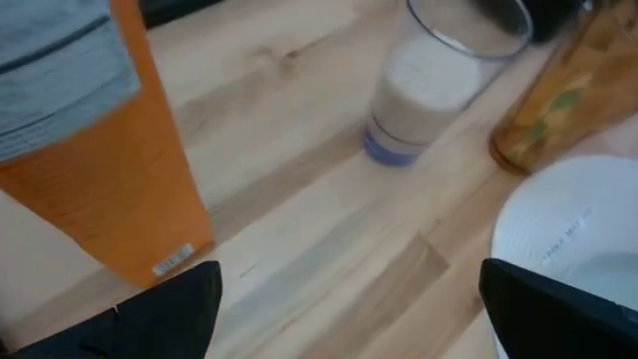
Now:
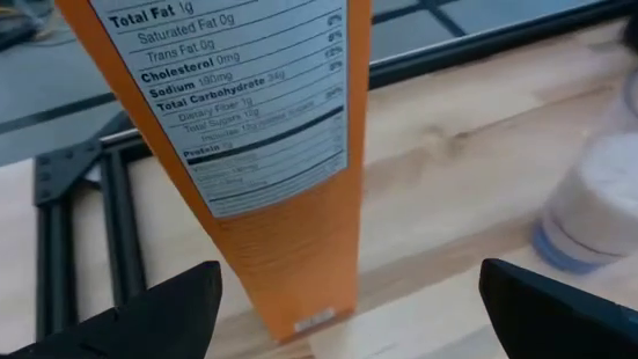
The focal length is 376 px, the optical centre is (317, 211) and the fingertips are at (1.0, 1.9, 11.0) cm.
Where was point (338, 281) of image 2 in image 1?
[183, 216]
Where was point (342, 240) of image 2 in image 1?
[169, 170]
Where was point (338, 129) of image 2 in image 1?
[113, 43]
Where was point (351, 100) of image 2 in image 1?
[118, 7]
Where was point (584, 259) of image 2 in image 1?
[403, 153]
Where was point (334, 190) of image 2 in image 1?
[136, 114]
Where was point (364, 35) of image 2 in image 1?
out of view
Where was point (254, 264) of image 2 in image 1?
[70, 211]
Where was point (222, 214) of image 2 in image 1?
[1, 158]
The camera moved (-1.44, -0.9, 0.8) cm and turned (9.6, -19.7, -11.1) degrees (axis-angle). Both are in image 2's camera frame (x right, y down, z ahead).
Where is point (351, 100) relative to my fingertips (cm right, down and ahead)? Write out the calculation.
Match in image 1: (118, 7)
Lens distortion: small
With the camera's turn undone = (118, 7) rotated by (-9.6, 19.7, 11.1) degrees = (300, 79)
Parallax in x = 300 - 351 = -51 px
Pixels from centre = 300 - 317 = -17 px
Depth = (focal length * move right - pixels from centre * move ahead) / parallax = (376 * (-1.44) - (-17) * 0.8) / (-51) = (-541.44 - (-13.6)) / (-51) = -527.84 / (-51) = 10.3 cm
Right of the camera = (x - centre x) * depth / focal length = (351 - 317) * 10.3 / 376 = 0.9 cm
Down from the camera = (y - centre y) * depth / focal length = (100 - 211) * 10.3 / 376 = -3.0 cm
From the fingertips = (right, down, depth) - fingertips = (0.9, -3.0, 10.3) - (1.0, 1.9, 11.0) = (-0.1, -4.9, -0.7) cm
Between the fingers? no
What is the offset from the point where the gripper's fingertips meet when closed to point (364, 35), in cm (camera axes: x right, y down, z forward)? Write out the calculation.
Match in image 1: out of view, so can't triangulate
Depth by eye ~ 9.7 cm
Right of the camera = (x - centre x) * depth / focal length = (364 - 317) * 9.7 / 376 = 1.2 cm
Down from the camera = (y - centre y) * depth / focal length = (35 - 211) * 9.7 / 376 = -4.5 cm
From the fingertips = (right, down, depth) - fingertips = (1.2, -4.5, 9.7) - (1.0, 1.9, 11.0) = (0.2, -6.4, -1.3) cm
Between the fingers? no
